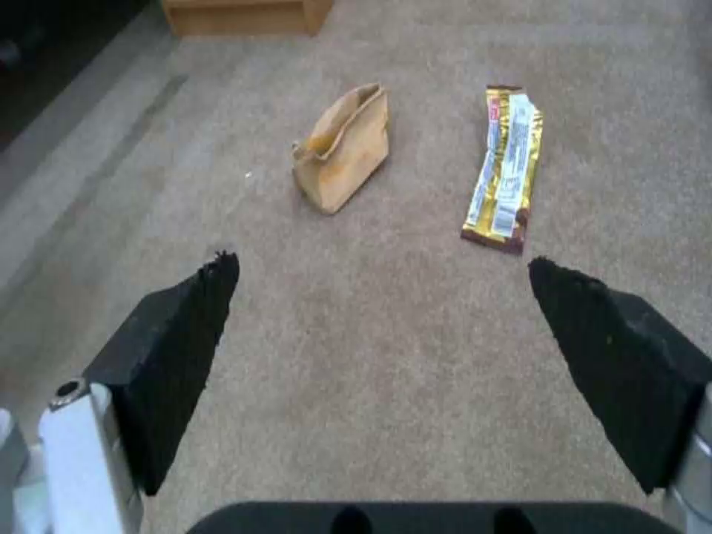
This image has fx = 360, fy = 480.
Depth of point [581, 489] from the viewer, in cm? Just the number. 32.3
If I'm looking through this camera, how far away is point [650, 24], in cm? Just the number. 64.0
Point [153, 514] or point [238, 129], farther from camera? point [238, 129]
which one is more distant point [583, 49] or point [90, 403] point [583, 49]
So how far away from us is point [400, 73] in this picture, in cm? Just the number. 68.2
Say how far point [581, 489] is from point [153, 514]. Measure in cm. Just the number. 41.4
